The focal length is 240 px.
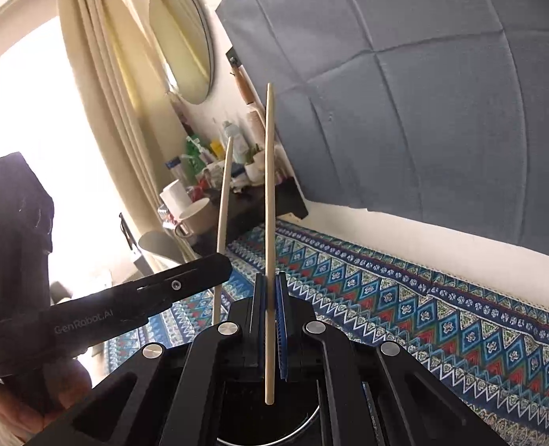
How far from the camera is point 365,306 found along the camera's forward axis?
32.0 cm

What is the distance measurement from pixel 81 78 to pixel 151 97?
1.301 ft

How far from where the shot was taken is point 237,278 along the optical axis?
1.692 feet

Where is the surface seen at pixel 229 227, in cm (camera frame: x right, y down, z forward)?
(-11.9, 1.1, 64.4)

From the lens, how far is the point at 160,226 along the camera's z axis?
105.9 cm

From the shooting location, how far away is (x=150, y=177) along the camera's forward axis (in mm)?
980

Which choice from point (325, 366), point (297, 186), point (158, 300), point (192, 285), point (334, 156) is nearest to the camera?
point (325, 366)

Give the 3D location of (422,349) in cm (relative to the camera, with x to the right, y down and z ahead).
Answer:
(18.2, 15.4, 22.6)

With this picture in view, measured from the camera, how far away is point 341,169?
0.518 metres

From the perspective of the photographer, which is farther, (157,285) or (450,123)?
(450,123)

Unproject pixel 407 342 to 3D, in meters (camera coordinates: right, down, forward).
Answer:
(0.169, 0.150, 0.246)

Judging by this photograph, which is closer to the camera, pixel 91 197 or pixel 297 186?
pixel 297 186

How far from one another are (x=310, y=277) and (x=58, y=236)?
2779mm

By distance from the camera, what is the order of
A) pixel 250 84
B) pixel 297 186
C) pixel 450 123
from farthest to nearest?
pixel 297 186 > pixel 250 84 > pixel 450 123

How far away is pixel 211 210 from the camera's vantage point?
2.025 ft

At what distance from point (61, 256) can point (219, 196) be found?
2477mm

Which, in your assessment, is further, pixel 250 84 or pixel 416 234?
pixel 250 84

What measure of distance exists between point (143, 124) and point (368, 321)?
1.151 m

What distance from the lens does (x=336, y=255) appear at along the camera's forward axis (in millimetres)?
443

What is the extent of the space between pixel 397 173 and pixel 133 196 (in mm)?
1054

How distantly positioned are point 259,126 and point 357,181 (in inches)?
12.59

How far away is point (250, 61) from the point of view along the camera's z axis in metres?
0.518

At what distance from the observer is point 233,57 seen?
0.560 metres
